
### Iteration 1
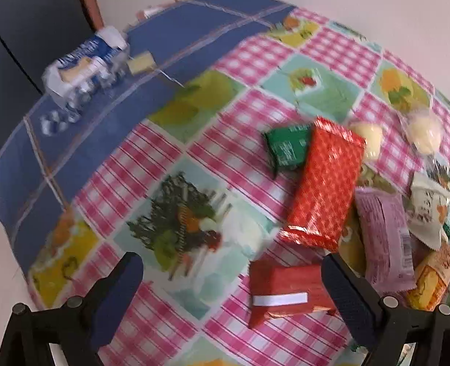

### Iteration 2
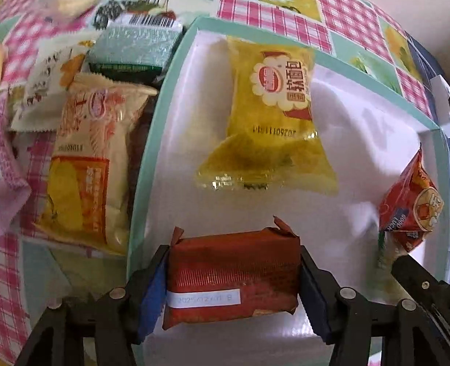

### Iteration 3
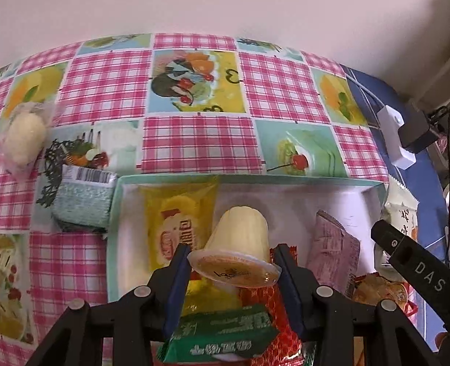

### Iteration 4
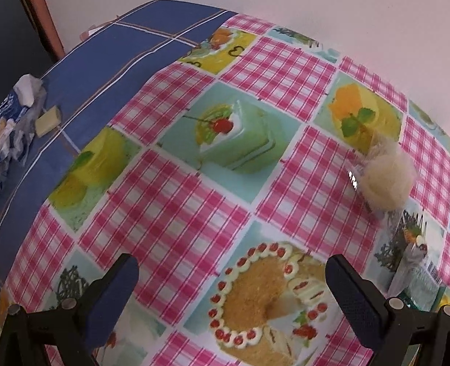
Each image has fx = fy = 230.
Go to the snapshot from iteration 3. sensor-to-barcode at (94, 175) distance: 168 mm
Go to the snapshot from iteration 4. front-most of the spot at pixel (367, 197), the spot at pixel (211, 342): The spot at pixel (211, 342)
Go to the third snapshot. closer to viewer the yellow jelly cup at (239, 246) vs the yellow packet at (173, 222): The yellow jelly cup
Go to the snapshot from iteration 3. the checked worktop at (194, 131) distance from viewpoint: 236 mm
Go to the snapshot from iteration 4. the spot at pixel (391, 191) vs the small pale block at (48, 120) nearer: The spot at pixel (391, 191)
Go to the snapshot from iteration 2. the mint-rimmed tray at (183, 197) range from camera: 132 mm
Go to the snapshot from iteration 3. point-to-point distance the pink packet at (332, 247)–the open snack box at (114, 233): 179 mm
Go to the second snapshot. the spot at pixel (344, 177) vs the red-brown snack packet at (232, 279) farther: The spot at pixel (344, 177)
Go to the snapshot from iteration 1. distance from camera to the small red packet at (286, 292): 154 mm
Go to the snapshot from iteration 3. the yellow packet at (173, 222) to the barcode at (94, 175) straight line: 86 mm
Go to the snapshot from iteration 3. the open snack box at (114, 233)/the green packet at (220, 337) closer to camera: The green packet
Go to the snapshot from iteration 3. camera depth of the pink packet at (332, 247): 174 mm
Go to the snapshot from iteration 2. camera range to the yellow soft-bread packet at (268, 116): 99 mm
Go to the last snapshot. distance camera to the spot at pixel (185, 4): 364 mm
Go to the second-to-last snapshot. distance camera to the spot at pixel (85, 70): 237 mm
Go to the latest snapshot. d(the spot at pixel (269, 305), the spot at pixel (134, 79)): 306 mm
